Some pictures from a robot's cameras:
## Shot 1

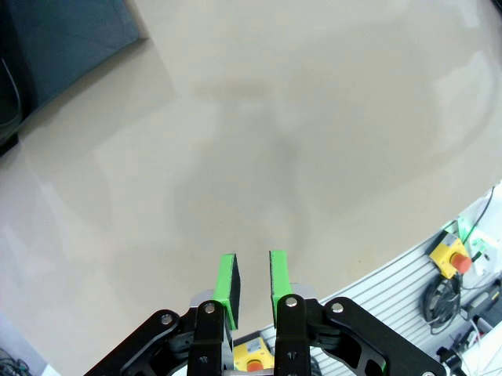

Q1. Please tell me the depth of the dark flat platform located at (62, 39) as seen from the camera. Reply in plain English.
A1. Around 207 mm.

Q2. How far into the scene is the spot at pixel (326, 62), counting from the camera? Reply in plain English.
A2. About 310 mm.

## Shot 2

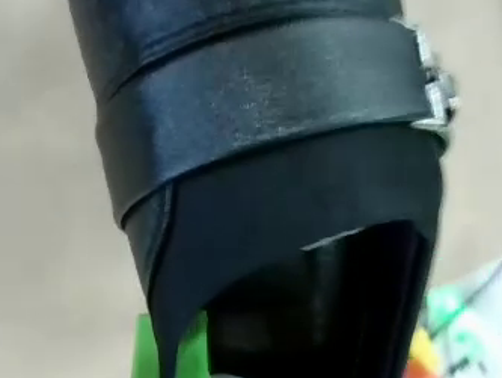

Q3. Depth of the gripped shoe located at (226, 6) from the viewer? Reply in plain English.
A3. 92 mm from the camera.

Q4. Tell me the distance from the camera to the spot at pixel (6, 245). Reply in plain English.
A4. 269 mm.

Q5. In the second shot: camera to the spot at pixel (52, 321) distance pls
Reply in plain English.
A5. Around 296 mm.

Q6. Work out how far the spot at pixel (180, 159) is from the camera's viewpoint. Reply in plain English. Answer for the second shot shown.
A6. Roughly 94 mm.

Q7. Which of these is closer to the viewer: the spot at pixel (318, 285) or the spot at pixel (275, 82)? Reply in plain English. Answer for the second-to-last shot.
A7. I'd say the spot at pixel (275, 82).

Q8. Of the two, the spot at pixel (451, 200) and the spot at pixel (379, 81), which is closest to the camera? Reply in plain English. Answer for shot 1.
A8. the spot at pixel (379, 81)

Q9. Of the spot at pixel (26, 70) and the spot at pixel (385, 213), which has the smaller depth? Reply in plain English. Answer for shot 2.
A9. The spot at pixel (385, 213) is closest.

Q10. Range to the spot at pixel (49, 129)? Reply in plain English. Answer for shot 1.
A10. Estimated at 290 mm.

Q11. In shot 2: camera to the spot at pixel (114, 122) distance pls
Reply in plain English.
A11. I'd say 101 mm.

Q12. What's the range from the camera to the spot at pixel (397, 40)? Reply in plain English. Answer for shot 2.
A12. Somewhere near 101 mm.

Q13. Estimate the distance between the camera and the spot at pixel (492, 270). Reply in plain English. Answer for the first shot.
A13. Looks like 530 mm.

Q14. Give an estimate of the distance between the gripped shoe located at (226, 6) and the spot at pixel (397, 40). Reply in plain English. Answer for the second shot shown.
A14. Looks like 34 mm.

